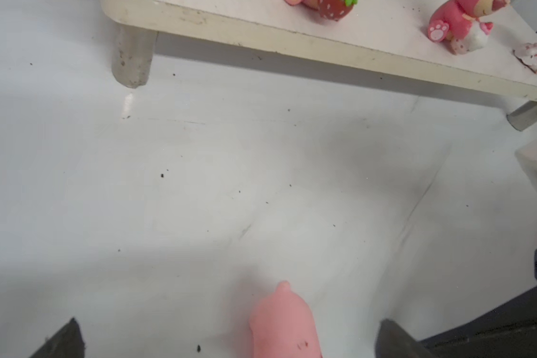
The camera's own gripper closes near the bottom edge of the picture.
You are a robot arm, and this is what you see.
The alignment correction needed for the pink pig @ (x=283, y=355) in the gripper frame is 22 millimetres to the right and 37 millimetres down.
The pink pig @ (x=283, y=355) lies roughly 48 millimetres from the fingertips.
